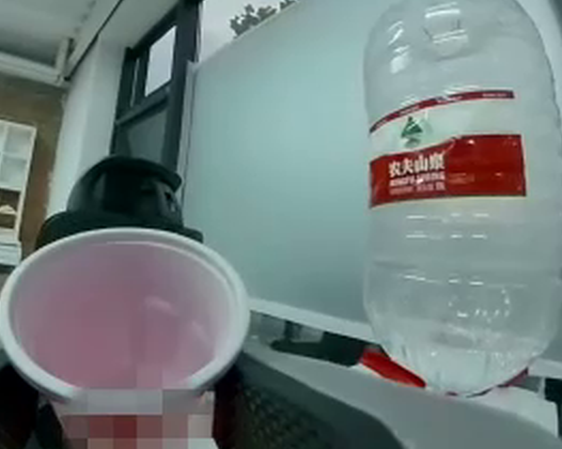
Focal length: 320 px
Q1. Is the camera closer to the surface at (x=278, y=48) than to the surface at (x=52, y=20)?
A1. Yes.

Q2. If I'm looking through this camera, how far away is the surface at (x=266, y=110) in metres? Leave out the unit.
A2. 1.29

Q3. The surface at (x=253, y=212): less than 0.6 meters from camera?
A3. No.

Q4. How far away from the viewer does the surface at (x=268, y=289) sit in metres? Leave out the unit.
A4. 1.19

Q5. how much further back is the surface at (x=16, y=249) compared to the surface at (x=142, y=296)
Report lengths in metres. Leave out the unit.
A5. 1.95

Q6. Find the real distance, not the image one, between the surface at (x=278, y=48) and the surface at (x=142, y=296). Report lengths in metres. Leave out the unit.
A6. 1.37

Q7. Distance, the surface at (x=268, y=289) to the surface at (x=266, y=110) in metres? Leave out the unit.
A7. 0.68

